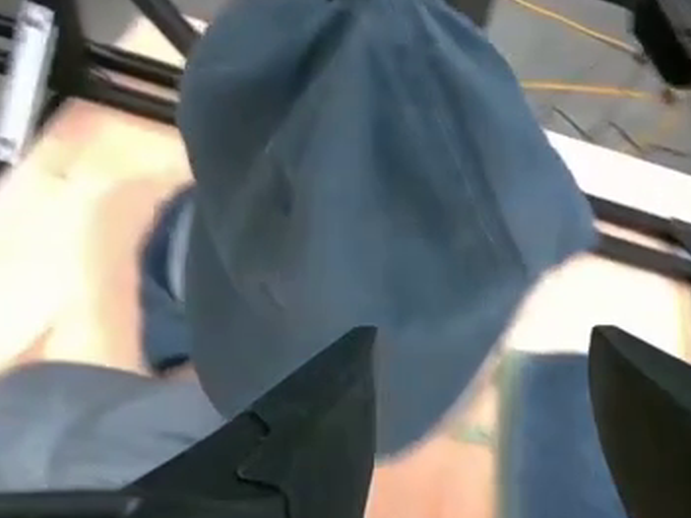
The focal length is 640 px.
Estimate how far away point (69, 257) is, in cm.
57.6
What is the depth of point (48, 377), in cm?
47.3
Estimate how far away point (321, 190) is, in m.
0.182
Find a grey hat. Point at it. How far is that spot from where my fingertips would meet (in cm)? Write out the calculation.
Where the fingertips would meet: pixel (495, 350), depth ≈ 10.9 cm
Grey hat: pixel (392, 209), depth ≈ 19.0 cm
Forward = object depth − fingertip depth = 19.0 − 10.9 = 8.1 cm
Right of the fingertips ≈ -2.3 cm
Down from the fingertips ≈ -2.8 cm
Straight-line distance = √(forward² + right² + down²) = √(8.1² + (-2.3)² + (-2.8)²) = 8.9 cm
